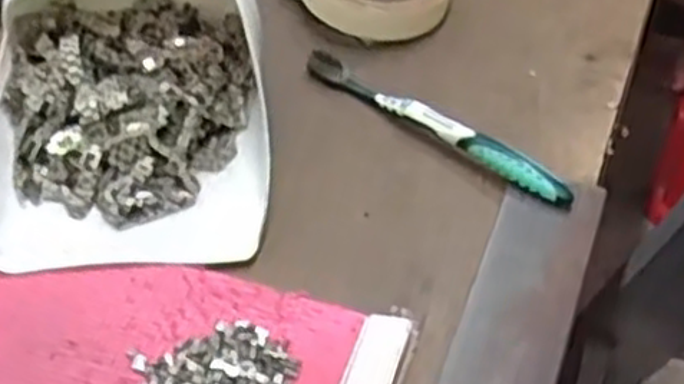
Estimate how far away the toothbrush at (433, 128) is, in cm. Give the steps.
Edges: (310, 57), (574, 201)
Real size across the line of sight ≈ 17.0 cm
Size in the image = √((574 − 310)² + (201 − 57)²) = 301 px
Focal length ≈ 960 px
Distance = focal length × real size / size in the image = 960 × 17.0 / 301 = 54.2 cm
